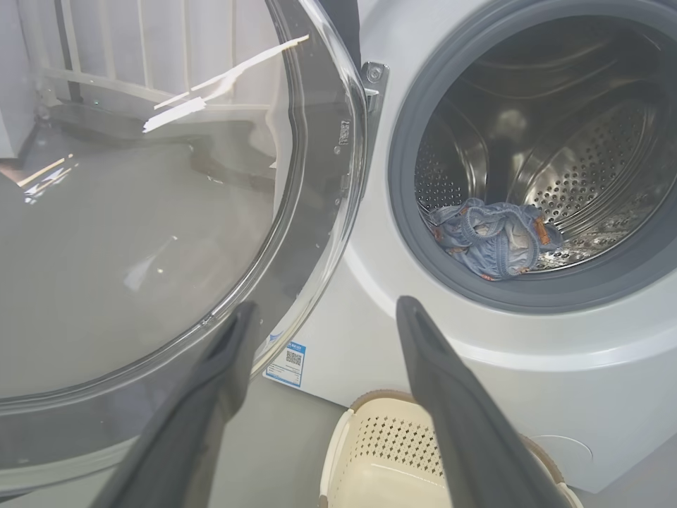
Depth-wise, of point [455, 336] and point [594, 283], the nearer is point [594, 283].
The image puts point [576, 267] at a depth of 0.433 m.
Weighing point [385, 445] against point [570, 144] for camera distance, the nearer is point [385, 445].
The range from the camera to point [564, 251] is 0.464 m.
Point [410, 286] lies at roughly 0.468 m from the camera.
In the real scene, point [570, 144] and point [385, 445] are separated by 0.620 m, point to point.
